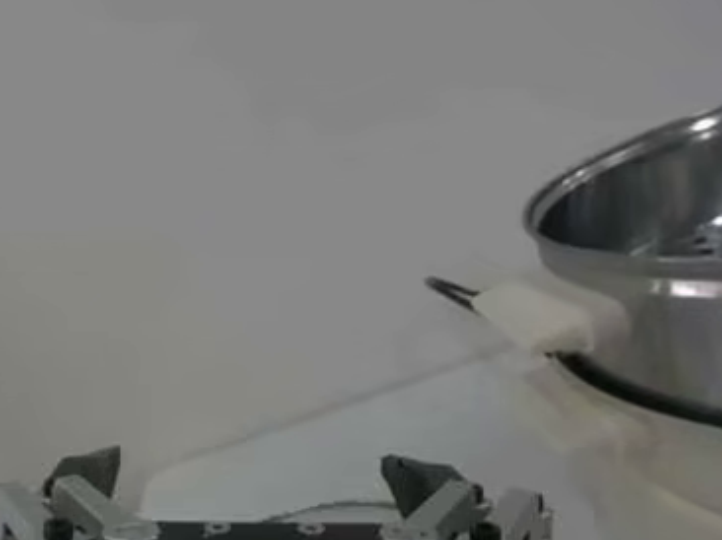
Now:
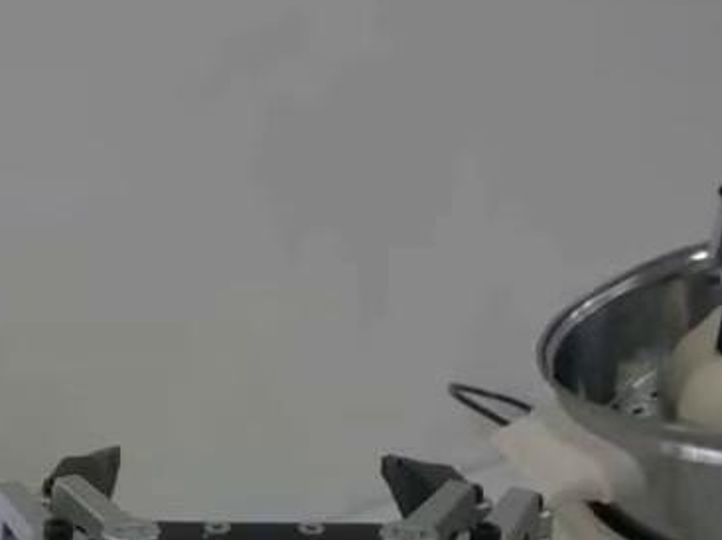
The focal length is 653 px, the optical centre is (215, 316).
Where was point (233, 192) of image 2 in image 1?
[212, 68]
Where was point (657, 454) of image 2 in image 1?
[646, 294]
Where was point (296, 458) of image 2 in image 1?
[271, 352]
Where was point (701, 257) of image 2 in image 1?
[704, 126]
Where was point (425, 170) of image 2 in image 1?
[415, 50]
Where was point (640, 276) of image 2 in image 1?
[635, 148]
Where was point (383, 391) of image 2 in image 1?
[361, 285]
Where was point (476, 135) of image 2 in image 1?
[471, 12]
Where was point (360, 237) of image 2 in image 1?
[344, 121]
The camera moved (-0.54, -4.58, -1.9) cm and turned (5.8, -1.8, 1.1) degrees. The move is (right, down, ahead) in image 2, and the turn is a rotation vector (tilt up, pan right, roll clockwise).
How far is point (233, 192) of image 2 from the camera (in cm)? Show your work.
In image 1: (212, 68)
Lens distortion: small
With the camera's turn undone = (212, 68) rotated by (-5.8, 1.8, -1.1) degrees = (228, 141)
Parallax in y = 141 − 192 = -51 px
Pixels from centre = 141 − 316 = -175 px
Depth = (focal length × move down − pixels from centre × move ahead) / parallax = (653 × (-4.58) − (-175) × (-1.9)) / (-51) = (-2990.74 − 332.5) / (-51) = -3323.24 / (-51) = 65.2 cm
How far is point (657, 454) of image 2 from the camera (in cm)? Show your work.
In image 1: (646, 294)
Lens distortion: small
With the camera's turn undone = (646, 294) rotated by (-5.8, 1.8, -1.1) degrees = (677, 352)
Parallax in y = 352 − 454 = -102 px
Pixels from centre = 352 − 316 = 36 px
Depth = (focal length × move down − pixels from centre × move ahead) / parallax = (653 × (-4.58) − 36 × (-1.9)) / (-102) = (-2990.74 − (-68.4)) / (-102) = -2922.34 / (-102) = 28.7 cm
